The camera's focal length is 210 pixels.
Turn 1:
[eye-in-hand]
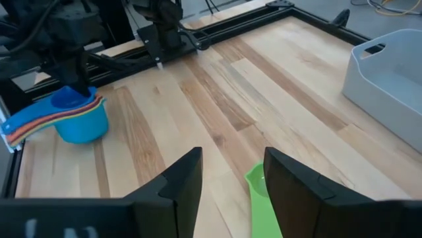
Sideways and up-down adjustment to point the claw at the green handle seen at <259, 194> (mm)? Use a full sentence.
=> Centering the claw on the green handle seen at <259, 194> means moving it 44 millimetres right and 125 millimetres down.
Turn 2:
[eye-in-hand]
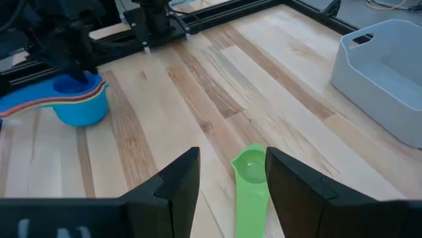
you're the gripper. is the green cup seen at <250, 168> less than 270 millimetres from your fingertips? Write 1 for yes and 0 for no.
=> 1
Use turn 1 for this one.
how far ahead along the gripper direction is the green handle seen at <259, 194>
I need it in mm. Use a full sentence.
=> Ignoring sideways offset, the green handle seen at <259, 194> is ahead of the fingertips along the tool axis by 124 millimetres.
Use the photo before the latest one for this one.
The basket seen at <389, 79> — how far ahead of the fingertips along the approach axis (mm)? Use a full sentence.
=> Ignoring sideways offset, the basket seen at <389, 79> is ahead of the fingertips along the tool axis by 311 millimetres.
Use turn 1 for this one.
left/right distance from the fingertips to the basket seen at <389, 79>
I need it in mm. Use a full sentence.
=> The sideways correction needed to align the end effector with the basket seen at <389, 79> is 322 millimetres right.
